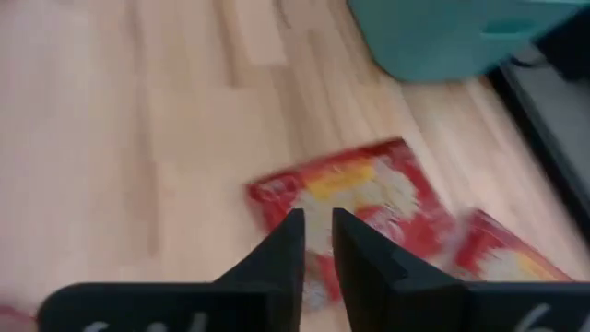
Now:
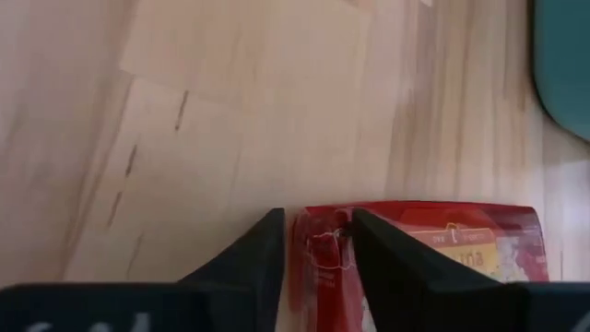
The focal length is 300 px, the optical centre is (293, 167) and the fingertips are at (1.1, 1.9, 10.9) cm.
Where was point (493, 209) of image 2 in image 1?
[369, 149]
